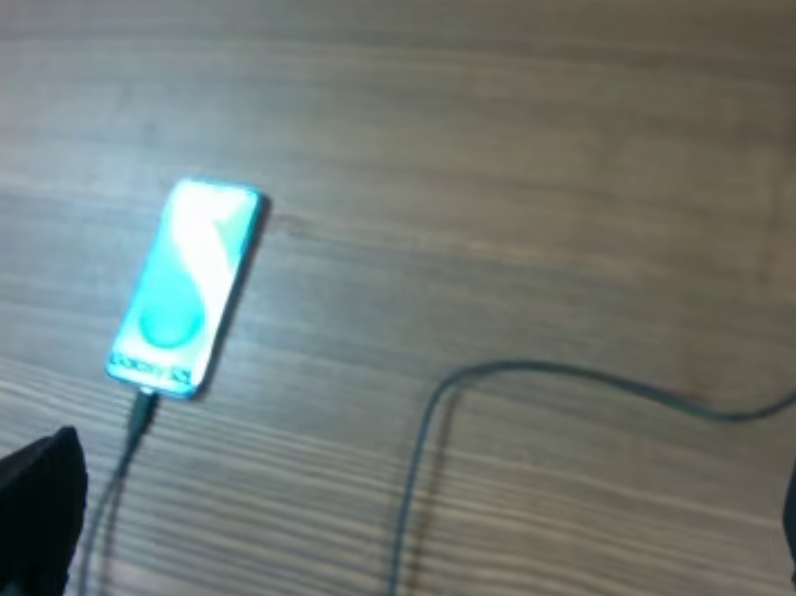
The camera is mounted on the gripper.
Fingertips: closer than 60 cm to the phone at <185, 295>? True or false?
true
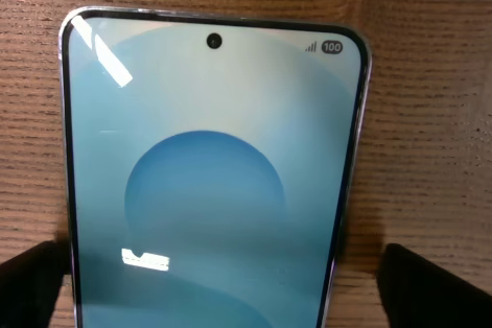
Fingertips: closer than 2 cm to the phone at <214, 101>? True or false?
false
